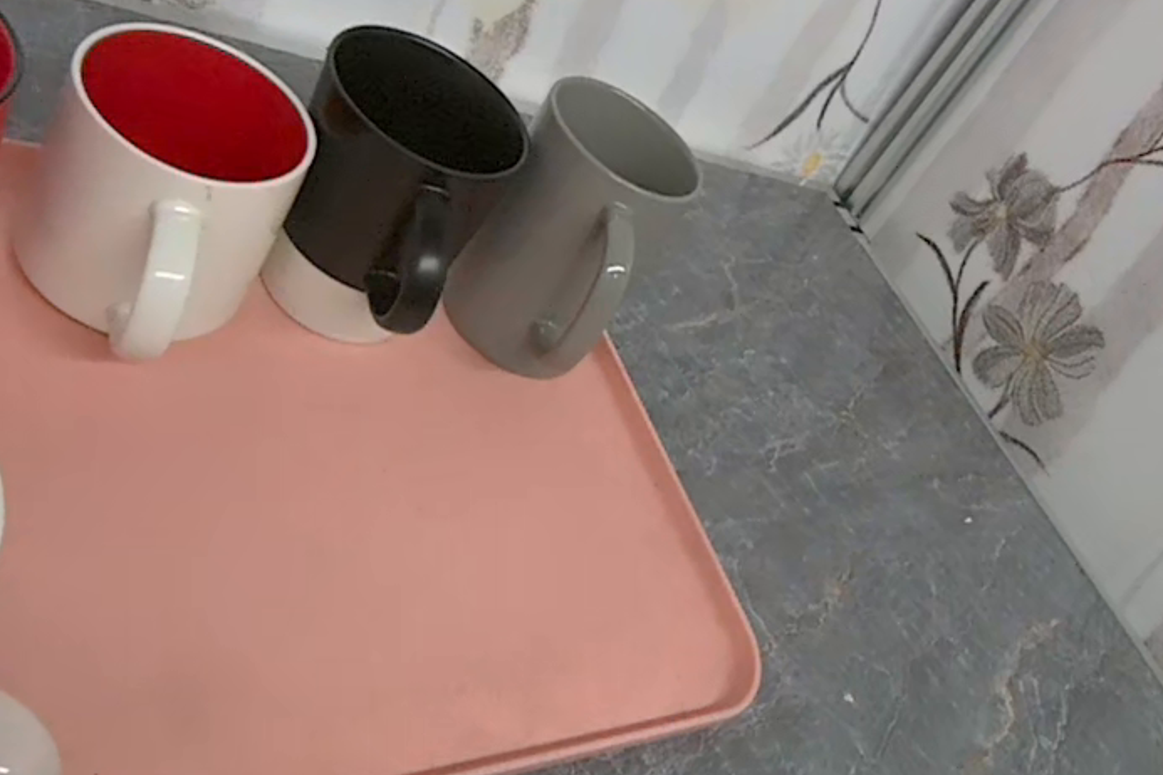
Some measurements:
- Can I get the width of the dark mug at <383, 255>?
- Around 68mm
- Sanity check: how long is the white mug at <148, 284> really?
- Around 112mm
- How far from the pink tray at <294, 619> is the grey mug at <529, 269>?
- Around 175mm
- The dark mug at <383, 255> — how long is it?
- Around 125mm
